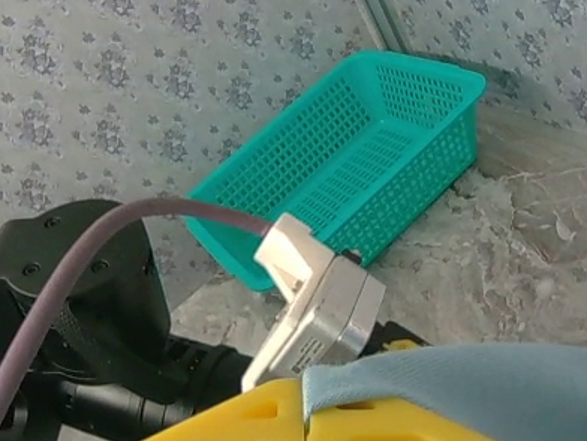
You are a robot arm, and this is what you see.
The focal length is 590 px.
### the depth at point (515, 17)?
about 62.7 centimeters

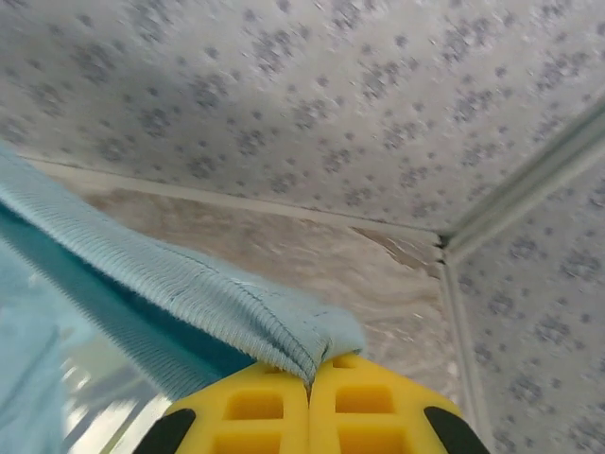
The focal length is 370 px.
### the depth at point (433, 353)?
about 49.5 centimeters

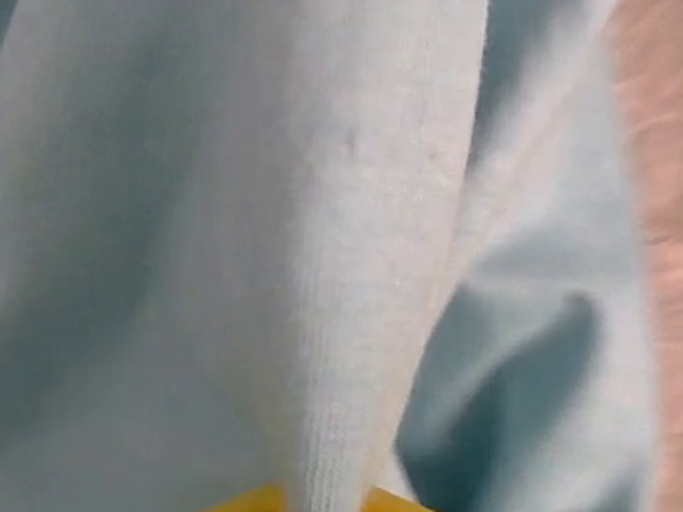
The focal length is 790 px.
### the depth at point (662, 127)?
about 26.6 centimeters

